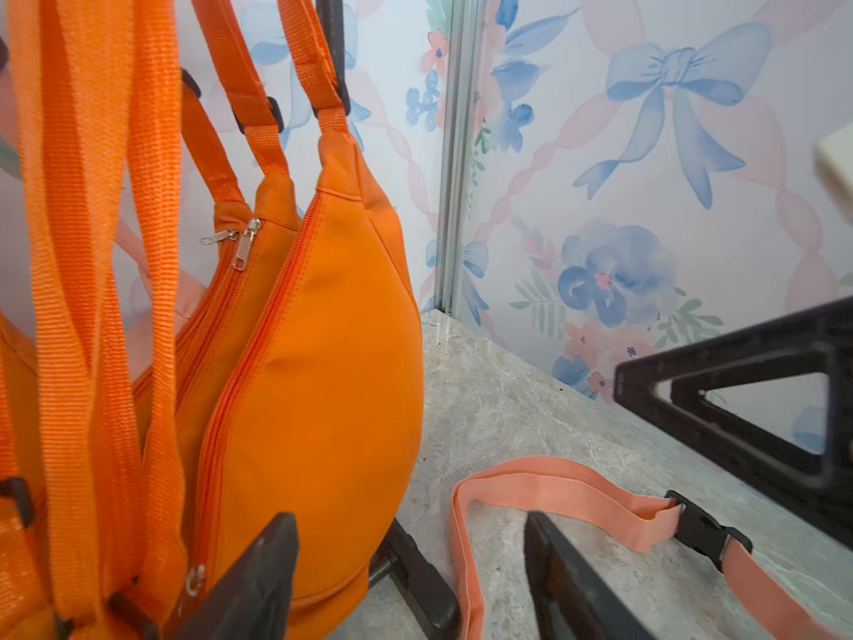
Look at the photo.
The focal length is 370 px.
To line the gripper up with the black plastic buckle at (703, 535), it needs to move 26.3 cm to the right.
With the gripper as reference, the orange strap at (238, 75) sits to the left.
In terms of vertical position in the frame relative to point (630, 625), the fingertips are further up.
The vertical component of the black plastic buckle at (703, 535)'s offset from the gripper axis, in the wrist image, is 22.7 cm down.
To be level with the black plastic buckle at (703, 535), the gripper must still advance 15.0 cm.
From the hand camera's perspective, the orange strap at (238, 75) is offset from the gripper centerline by 10.8 cm up.
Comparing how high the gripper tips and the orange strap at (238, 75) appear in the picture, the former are lower.
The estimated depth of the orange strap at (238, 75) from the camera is 21.3 cm.
